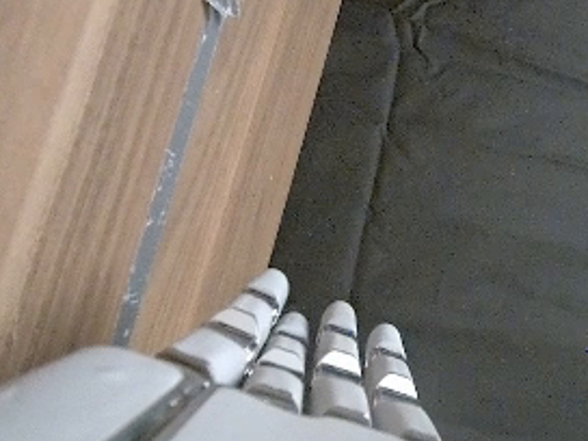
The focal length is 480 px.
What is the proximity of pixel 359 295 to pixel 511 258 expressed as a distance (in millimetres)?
173

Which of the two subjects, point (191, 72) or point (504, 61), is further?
point (504, 61)

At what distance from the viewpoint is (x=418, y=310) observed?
497 mm

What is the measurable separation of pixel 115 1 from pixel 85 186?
0.061 meters

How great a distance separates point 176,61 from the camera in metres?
0.250

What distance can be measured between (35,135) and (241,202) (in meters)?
0.213

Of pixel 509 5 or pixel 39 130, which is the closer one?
pixel 39 130

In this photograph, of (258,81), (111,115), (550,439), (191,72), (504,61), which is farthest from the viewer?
(504,61)

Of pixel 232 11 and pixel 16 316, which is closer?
pixel 16 316

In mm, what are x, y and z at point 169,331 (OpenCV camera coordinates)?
(-71, 63, 308)

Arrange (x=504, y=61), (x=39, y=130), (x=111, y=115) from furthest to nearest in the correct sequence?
(x=504, y=61) → (x=111, y=115) → (x=39, y=130)

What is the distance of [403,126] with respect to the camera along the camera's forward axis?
536 mm

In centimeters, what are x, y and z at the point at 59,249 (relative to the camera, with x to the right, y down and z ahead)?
(-8.0, 1.2, 19.7)

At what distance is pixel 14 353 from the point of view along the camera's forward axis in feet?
0.603

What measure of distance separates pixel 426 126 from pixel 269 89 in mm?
216

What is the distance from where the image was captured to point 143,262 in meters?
0.258

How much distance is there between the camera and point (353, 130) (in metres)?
0.541

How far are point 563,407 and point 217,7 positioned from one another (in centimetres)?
47.1

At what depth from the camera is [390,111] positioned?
54.0 centimetres

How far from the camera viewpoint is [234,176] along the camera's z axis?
358 millimetres

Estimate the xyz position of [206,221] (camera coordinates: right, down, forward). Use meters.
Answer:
(-0.051, 0.003, 0.329)

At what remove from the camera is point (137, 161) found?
9.26 inches

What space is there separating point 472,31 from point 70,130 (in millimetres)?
480
